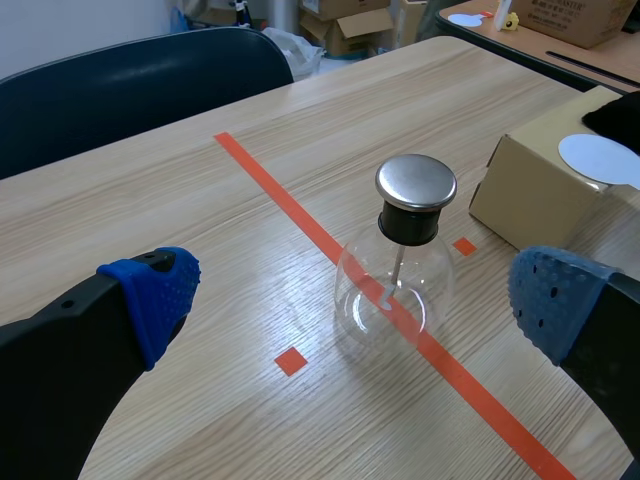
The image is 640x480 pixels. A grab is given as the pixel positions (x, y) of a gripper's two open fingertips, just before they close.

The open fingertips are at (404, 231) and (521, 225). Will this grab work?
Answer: No

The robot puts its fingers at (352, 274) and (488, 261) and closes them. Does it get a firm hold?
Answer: No

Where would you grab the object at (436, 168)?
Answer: [[355, 201], [460, 226]]

